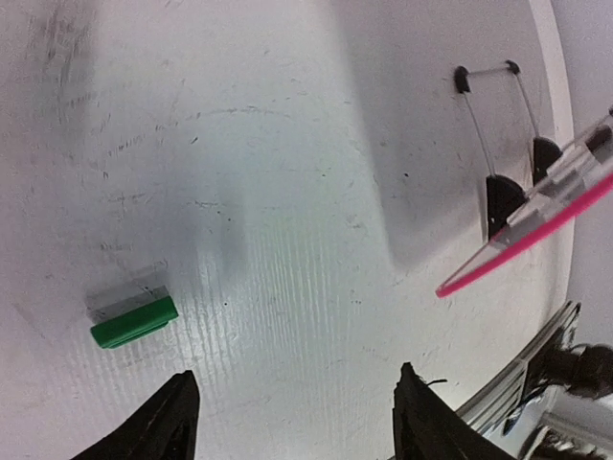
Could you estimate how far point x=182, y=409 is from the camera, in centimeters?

9 centimeters

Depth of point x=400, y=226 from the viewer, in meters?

0.22 meters

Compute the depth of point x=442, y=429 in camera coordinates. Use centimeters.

6 centimeters

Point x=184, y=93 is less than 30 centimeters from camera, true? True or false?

true

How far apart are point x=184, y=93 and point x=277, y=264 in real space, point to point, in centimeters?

10 centimeters

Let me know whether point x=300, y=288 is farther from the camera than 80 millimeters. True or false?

true

